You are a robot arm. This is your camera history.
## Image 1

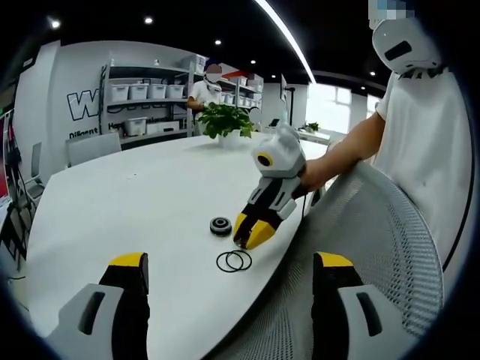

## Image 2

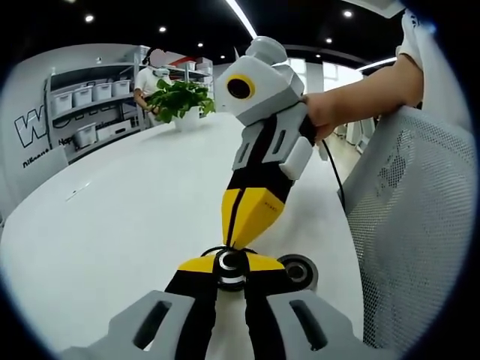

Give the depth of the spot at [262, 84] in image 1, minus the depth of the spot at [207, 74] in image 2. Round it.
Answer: 30 inches
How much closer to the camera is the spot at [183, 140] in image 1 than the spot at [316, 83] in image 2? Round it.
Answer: 115 inches
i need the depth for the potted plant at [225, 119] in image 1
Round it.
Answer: 36 inches
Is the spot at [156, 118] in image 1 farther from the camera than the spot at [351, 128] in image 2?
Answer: no
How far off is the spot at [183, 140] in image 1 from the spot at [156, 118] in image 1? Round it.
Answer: 72 inches
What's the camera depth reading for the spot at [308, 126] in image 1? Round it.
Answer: 160 inches
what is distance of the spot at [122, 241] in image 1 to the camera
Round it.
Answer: 10 inches
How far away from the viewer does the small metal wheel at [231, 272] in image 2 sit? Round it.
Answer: 5 inches
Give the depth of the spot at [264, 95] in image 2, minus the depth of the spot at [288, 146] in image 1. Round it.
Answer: -4 inches
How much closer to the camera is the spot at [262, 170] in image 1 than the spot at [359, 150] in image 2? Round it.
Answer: 99 inches
